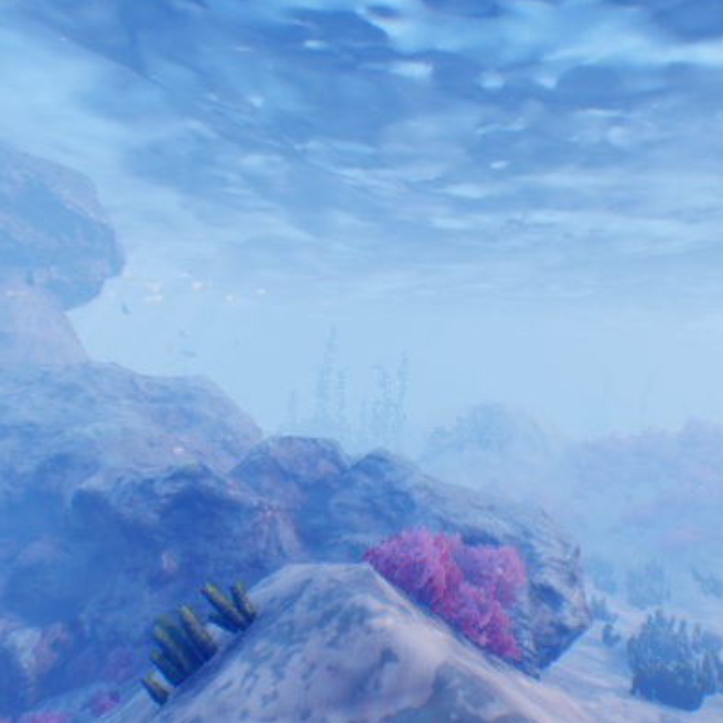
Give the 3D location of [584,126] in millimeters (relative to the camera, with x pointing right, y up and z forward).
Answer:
(6145, 6370, 15796)

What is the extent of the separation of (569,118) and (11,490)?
15.9m

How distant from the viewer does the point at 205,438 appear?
1626 cm

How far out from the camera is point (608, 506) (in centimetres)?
2341

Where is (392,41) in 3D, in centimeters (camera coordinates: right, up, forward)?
(77, 677, 1294)

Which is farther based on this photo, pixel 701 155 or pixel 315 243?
pixel 315 243

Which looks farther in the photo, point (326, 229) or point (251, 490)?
point (326, 229)

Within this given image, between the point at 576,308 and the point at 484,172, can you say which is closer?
the point at 484,172

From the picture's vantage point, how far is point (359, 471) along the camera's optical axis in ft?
41.7

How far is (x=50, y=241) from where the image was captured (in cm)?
2192

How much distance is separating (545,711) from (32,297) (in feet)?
69.3

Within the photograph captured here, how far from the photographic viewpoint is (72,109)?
18195 mm

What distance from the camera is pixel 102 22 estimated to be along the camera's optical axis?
44.5ft

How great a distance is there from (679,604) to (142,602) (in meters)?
14.7

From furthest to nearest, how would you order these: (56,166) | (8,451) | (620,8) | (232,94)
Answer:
(56,166) > (232,94) > (8,451) > (620,8)

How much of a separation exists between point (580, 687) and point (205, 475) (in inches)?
282

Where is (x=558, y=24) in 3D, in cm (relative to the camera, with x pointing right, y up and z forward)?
(398, 664, 1168)

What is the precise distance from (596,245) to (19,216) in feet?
78.2

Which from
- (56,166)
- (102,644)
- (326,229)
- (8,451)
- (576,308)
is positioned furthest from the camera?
(576,308)

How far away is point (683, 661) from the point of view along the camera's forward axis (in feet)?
29.5

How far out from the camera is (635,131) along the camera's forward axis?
51.8ft

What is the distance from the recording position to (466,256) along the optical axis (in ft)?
108

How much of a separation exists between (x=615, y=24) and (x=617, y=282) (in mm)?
27822
